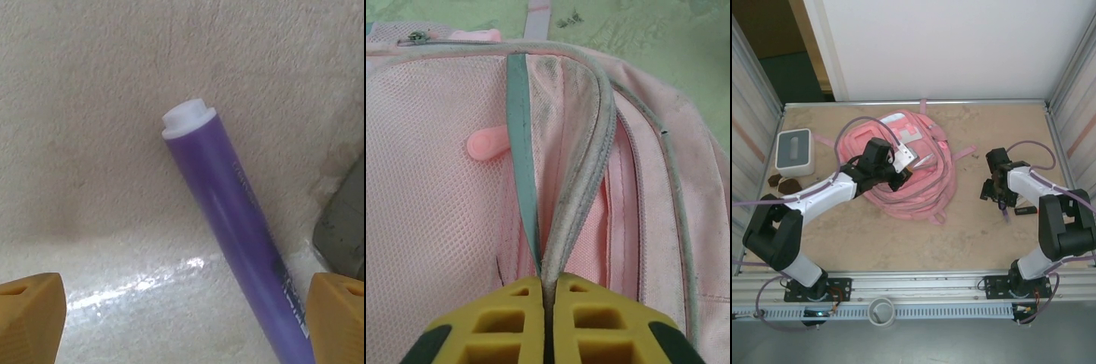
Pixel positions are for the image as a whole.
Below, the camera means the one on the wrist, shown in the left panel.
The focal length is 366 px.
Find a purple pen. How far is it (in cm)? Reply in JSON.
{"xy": [233, 207], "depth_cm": 9.8}
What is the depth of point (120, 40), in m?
0.10
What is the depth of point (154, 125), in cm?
10.4
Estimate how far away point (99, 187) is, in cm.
10.7
